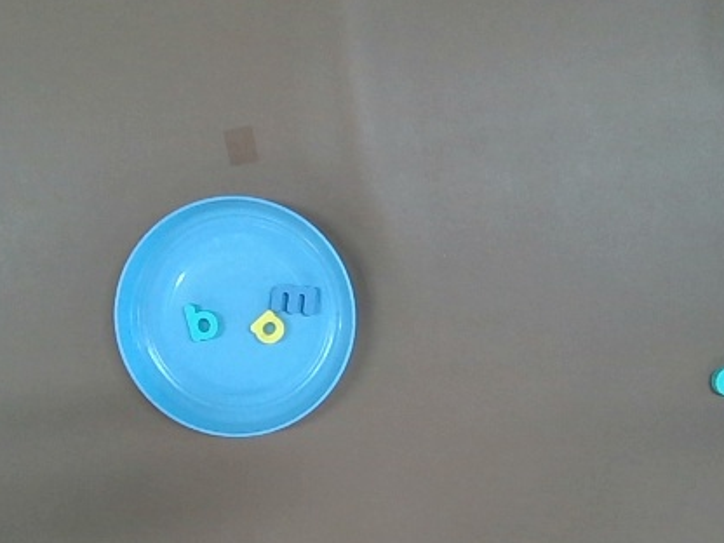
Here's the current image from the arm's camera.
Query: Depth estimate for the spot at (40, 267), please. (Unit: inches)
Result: Around 22.1 inches
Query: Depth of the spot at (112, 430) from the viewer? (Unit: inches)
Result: Around 22.3 inches
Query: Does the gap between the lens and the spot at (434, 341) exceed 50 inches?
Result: No
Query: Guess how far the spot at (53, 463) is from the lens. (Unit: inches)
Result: Around 22.2 inches
